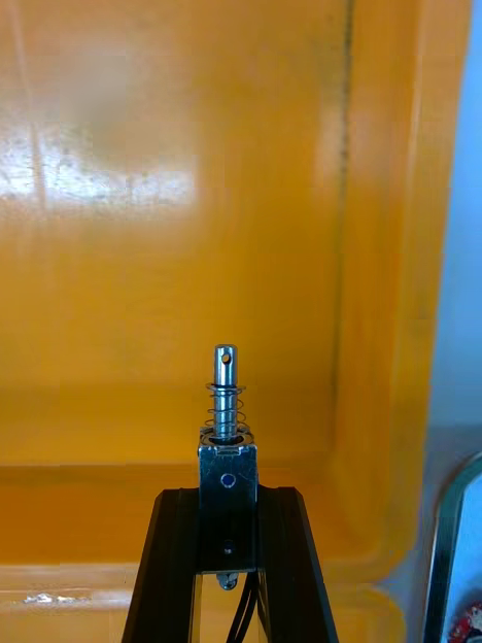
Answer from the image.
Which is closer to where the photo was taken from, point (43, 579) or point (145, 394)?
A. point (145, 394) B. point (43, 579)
B.
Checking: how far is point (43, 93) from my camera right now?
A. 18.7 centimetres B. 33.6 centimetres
A.
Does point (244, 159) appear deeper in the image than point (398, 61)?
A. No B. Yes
B.
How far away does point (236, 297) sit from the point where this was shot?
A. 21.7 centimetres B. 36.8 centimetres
A.
